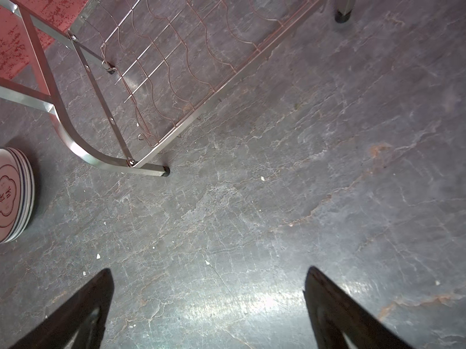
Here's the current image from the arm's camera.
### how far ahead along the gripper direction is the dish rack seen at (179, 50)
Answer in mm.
Estimated 319 millimetres.

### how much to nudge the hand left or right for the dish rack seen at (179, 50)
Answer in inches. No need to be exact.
Should be 2 inches to the left.

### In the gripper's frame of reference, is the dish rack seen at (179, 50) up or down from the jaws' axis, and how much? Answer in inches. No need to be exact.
Move the gripper 4 inches up.

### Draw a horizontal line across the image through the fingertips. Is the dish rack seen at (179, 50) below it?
No.

